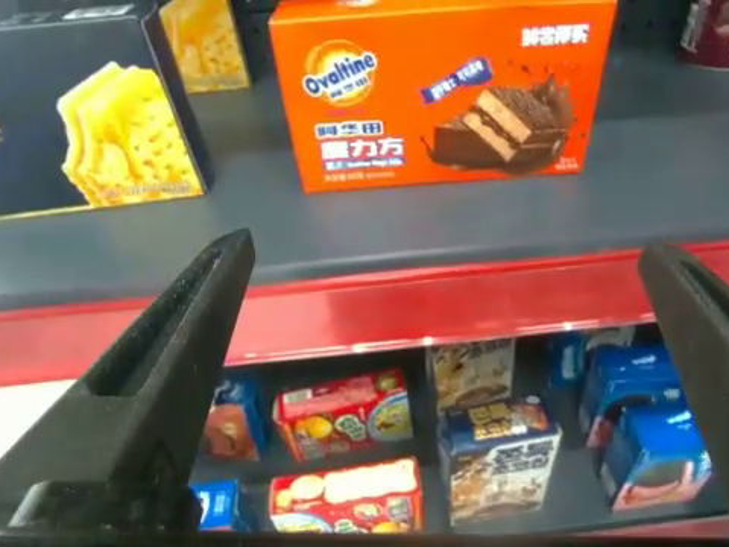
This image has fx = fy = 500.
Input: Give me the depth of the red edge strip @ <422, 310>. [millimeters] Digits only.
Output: 252
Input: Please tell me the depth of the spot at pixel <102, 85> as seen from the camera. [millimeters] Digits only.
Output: 259
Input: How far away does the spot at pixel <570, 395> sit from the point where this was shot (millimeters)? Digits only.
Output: 590
